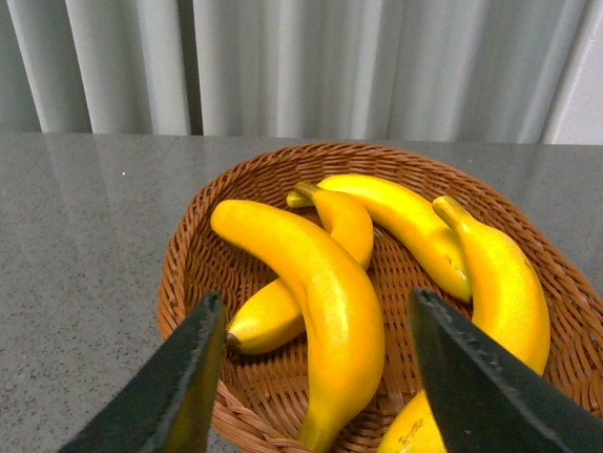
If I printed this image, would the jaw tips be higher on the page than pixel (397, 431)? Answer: yes
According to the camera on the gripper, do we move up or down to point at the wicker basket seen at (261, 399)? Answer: down
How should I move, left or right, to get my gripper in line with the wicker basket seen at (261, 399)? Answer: left
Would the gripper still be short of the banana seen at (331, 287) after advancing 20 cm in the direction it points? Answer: no
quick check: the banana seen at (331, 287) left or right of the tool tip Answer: right
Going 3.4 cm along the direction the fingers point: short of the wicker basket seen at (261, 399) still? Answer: yes
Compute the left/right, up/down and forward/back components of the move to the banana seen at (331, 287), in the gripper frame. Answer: right: 2.6 cm, down: 8.3 cm, forward: 10.0 cm
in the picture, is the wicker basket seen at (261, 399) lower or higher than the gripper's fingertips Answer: lower
